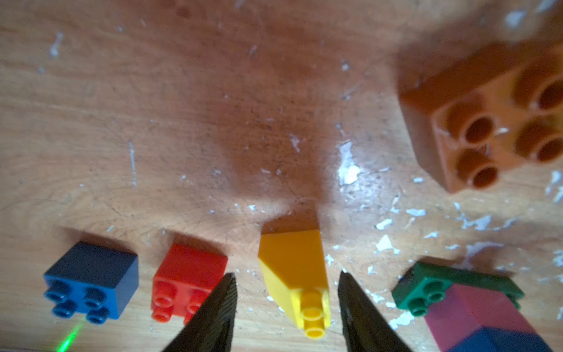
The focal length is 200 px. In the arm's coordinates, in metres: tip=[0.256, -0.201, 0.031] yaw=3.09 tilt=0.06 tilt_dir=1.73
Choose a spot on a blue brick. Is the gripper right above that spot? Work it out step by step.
Blue brick: at (92, 279)
Where the gripper would land: (284, 281)
Offset right in the picture ≈ -0.097 m
Offset up in the picture ≈ -0.002 m
Picture right, in the arm's axes = (cos(yaw), sin(yaw)) = (cos(3.09), sin(3.09)) = (-0.999, 0.052)
Picture up, in the arm's axes = (-sin(yaw), cos(yaw)) = (-0.052, -0.999)
Move = offset right × picture right + offset up × picture up = -0.097 × (-0.999, 0.052) + (-0.002) × (-0.052, -0.999) = (0.097, -0.003) m
Target = tip + move = (0.256, -0.201) + (0.097, -0.003) = (0.353, -0.204) m
Distance to move = √(0.097² + (-0.003)²) = 0.097 m
Lined up (within 0.02 m)? 0.097 ≥ 0.02, so no
